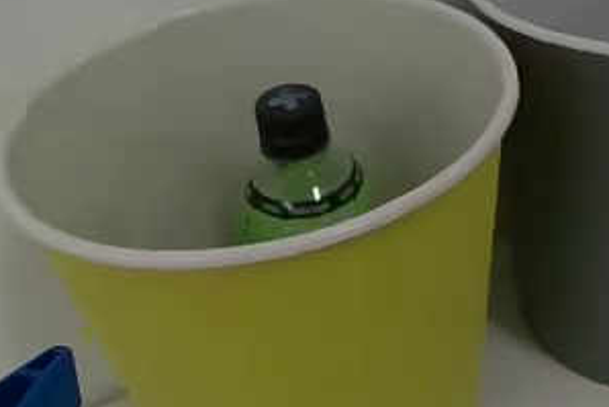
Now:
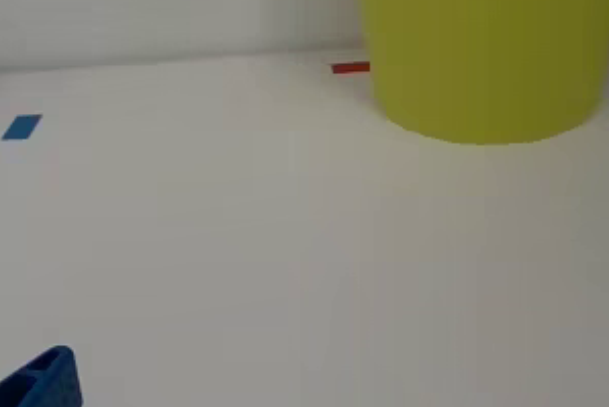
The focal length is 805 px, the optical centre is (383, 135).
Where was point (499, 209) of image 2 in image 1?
out of view
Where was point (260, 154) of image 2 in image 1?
out of view
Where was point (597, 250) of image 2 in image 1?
out of view
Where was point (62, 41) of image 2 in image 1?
out of view
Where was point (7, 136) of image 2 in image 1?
out of view
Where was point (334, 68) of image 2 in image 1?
out of view
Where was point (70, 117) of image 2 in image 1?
out of view
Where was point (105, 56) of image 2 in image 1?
out of view
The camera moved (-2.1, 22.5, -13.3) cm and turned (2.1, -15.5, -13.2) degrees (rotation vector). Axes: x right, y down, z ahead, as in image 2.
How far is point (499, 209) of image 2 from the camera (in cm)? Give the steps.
Same point in image 1: out of view, so can't triangulate
Depth: about 43.9 cm
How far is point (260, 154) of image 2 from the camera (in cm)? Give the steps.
Same point in image 1: out of view, so can't triangulate
Depth: about 50.3 cm
